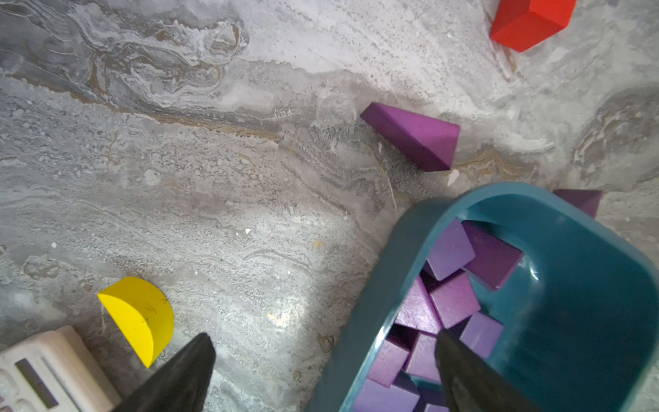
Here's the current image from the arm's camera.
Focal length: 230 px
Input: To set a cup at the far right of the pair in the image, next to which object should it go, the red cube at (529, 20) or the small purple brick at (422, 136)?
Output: the red cube
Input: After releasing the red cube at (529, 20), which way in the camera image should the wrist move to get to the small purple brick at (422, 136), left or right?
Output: left
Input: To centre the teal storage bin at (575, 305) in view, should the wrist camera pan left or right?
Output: right
